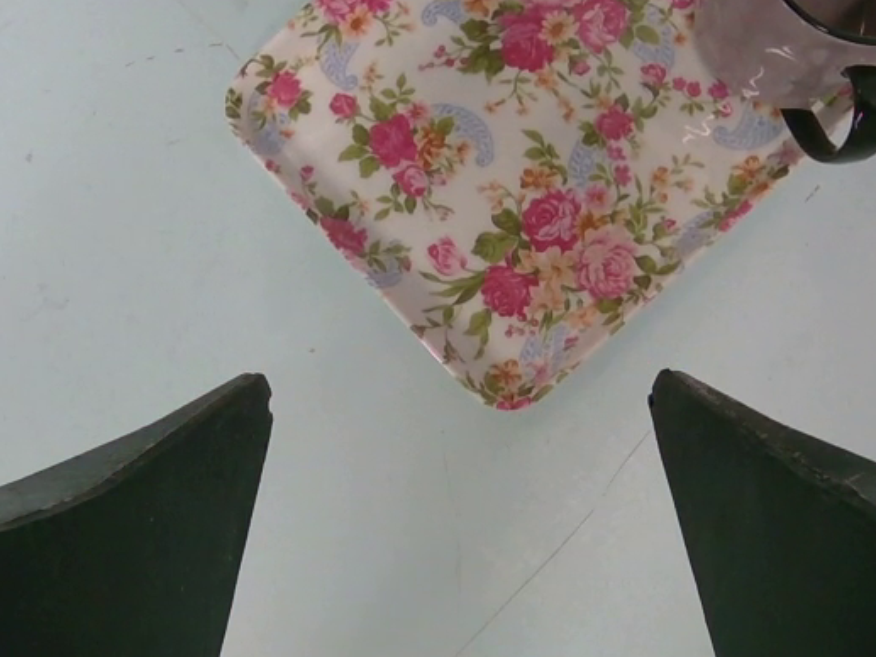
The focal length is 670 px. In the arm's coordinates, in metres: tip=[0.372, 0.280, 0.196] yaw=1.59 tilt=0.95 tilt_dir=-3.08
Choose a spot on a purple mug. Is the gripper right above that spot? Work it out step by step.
Purple mug: pixel (832, 0)
Where the gripper would land: (487, 367)
Gap right in the picture ≈ 0.163 m
Gap up in the picture ≈ 0.170 m
Picture right, in the arm's axes = (cos(yaw), sin(yaw)) = (cos(1.59), sin(1.59)) = (-0.019, 1.000)
Picture up, in the arm's axes = (-sin(yaw), cos(yaw)) = (-1.000, -0.019)
Move = gap right × picture right + gap up × picture up = 0.163 × (-0.019, 1.000) + 0.170 × (-1.000, -0.019) = (-0.173, 0.160) m
Target = tip + move = (0.372, 0.280) + (-0.173, 0.160) = (0.199, 0.440) m
Distance to move = √((-0.173)² + 0.160²) = 0.236 m
Lined up (within 0.02 m)? 0.236 ≥ 0.02, so no
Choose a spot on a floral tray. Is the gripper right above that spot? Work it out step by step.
Floral tray: pixel (475, 188)
Where the gripper would land: (487, 367)
Gap right in the picture ≈ -0.005 m
Gap up in the picture ≈ 0.087 m
Picture right, in the arm's axes = (cos(yaw), sin(yaw)) = (cos(1.59), sin(1.59)) = (-0.019, 1.000)
Picture up, in the arm's axes = (-sin(yaw), cos(yaw)) = (-1.000, -0.019)
Move = gap right × picture right + gap up × picture up = -0.005 × (-0.019, 1.000) + 0.087 × (-1.000, -0.019) = (-0.087, -0.007) m
Target = tip + move = (0.372, 0.280) + (-0.087, -0.007) = (0.285, 0.273) m
Distance to move = √((-0.087)² + (-0.007)²) = 0.087 m
Lined up (within 0.02 m)? 0.087 ≥ 0.02, so no
